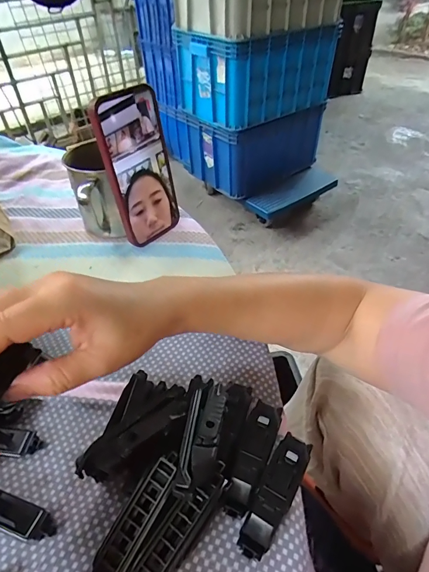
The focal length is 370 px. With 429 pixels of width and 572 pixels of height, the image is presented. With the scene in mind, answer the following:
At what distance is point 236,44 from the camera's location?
53.28 inches

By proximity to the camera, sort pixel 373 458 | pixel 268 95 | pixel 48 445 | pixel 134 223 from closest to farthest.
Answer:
1. pixel 48 445
2. pixel 373 458
3. pixel 134 223
4. pixel 268 95

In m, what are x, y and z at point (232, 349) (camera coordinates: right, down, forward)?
(0.016, 0.056, 0.326)

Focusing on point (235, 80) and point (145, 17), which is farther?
point (145, 17)

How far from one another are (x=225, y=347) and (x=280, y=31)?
1527 millimetres

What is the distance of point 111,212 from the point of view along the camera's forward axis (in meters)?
0.427

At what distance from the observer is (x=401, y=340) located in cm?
28.2

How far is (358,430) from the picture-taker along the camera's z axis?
13.89 inches

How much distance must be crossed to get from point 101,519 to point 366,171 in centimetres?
241.3

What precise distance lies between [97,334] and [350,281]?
0.234m

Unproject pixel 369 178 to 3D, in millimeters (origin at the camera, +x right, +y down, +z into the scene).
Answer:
(926, -642, 2208)

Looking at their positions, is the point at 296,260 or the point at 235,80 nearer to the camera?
the point at 235,80

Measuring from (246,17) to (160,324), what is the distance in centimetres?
144.7

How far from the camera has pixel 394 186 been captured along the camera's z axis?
2213 millimetres

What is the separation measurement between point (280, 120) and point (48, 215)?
1.446 metres

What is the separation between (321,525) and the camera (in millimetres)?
861

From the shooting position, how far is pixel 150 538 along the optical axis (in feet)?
0.685

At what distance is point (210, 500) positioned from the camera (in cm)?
21.6

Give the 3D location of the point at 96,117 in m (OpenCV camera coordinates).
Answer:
(-0.110, -0.157, 0.343)

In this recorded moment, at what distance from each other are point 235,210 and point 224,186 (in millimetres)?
278

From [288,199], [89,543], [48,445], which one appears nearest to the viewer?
[89,543]

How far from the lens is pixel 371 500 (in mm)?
368

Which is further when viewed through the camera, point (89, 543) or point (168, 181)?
point (168, 181)
